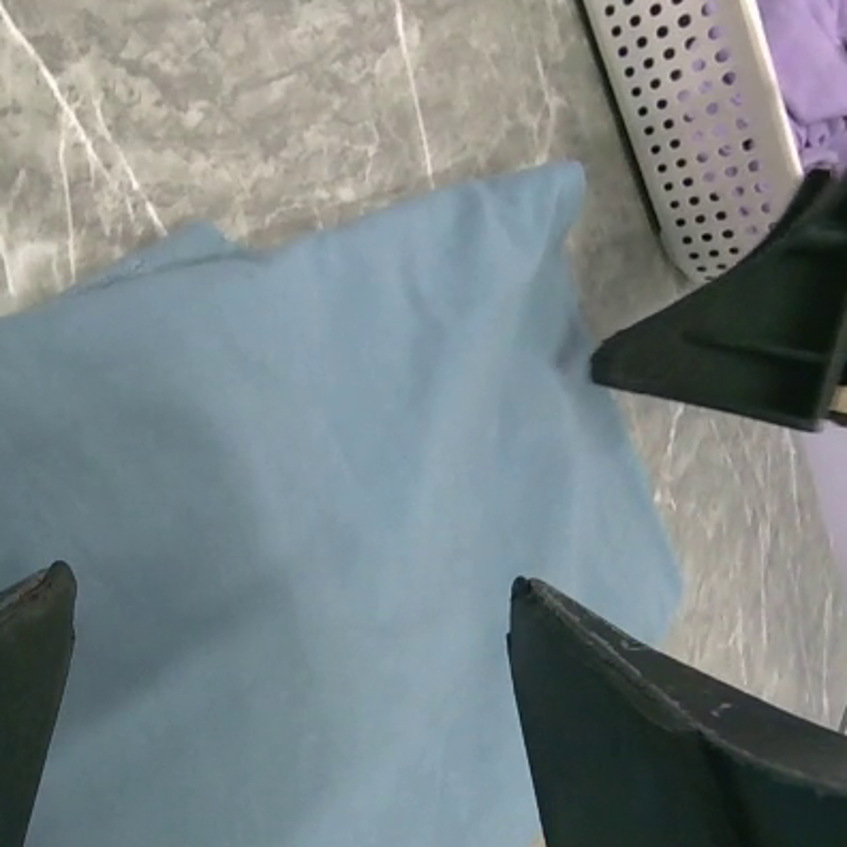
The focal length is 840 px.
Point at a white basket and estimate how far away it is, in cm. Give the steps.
Position in the image: (679, 37)
Endpoints: (628, 131), (776, 81)
Size in pixels = sqrt((776 - 628)**2 + (131 - 81)**2) = 156 px
Physical size ~ 8.1 cm
Depth = focal length * physical size / size in pixels = 840 * 8.1 / 156 = 43.6 cm
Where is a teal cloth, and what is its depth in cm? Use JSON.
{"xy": [298, 456], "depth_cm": 25.6}
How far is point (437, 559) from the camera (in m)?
0.298
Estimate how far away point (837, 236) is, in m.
0.269
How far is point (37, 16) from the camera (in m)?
0.226
